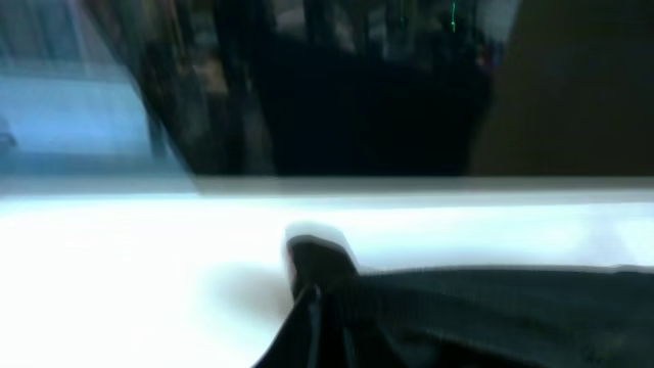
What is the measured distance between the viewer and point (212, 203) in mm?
478

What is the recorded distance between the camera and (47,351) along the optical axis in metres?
0.409

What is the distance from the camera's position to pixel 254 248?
0.468 m

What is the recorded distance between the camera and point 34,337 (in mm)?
409

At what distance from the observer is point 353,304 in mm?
78

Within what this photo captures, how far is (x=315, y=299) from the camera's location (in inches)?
3.25

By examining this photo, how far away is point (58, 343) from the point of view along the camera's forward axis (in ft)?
1.351

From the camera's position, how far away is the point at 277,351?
0.193ft

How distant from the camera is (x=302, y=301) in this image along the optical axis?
0.080 meters
